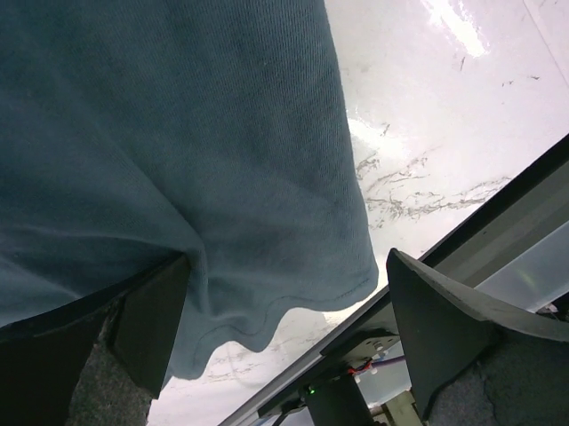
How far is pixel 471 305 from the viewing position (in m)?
0.085

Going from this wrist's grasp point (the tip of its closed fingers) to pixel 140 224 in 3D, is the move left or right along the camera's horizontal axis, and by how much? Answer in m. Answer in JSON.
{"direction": "left", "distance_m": 0.050}

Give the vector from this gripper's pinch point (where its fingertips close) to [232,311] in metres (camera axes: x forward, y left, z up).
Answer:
(0.026, 0.027, -0.031)

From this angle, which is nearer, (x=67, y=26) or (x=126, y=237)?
(x=67, y=26)

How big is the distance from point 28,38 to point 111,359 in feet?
0.252

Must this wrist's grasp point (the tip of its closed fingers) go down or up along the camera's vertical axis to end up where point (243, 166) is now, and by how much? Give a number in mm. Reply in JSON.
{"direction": "up", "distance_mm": 35}

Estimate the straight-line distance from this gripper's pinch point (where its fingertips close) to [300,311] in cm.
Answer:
11.8

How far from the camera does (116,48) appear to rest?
0.084 metres

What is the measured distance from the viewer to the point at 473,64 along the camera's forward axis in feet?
0.448

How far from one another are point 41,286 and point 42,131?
0.217 feet

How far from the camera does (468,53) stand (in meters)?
0.132

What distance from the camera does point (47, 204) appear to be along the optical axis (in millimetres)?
103

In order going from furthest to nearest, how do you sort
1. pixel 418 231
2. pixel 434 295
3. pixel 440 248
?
1. pixel 440 248
2. pixel 418 231
3. pixel 434 295

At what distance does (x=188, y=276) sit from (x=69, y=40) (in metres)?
0.095

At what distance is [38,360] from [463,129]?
178mm

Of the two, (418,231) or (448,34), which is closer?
(448,34)

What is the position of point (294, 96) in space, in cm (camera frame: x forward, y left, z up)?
(10.7, -0.2, 3.6)

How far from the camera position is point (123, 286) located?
0.102 metres

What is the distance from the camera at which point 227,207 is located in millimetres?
132

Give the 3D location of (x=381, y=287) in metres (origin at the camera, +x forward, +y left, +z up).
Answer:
(0.283, -0.075, -0.060)

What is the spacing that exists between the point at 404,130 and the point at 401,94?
0.066 feet

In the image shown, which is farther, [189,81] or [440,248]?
[440,248]

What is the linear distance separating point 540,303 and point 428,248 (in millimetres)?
529

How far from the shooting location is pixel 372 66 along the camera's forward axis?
12.0 centimetres

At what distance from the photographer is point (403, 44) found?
118 millimetres

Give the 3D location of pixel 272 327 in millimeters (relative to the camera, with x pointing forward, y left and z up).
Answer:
(217, 11, -70)

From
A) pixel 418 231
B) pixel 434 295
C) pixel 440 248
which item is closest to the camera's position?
pixel 434 295
